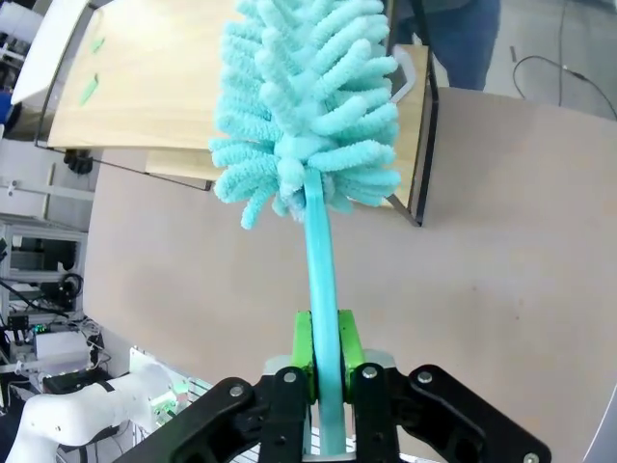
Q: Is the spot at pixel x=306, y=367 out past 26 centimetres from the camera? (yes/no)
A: No.
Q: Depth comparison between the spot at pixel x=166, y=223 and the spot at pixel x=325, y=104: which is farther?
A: spot at pixel x=166, y=223
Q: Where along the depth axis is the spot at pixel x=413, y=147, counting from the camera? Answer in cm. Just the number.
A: 35.3
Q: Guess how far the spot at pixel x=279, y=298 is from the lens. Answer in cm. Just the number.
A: 57.9
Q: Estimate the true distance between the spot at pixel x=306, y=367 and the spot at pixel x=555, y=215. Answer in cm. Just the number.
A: 47.4
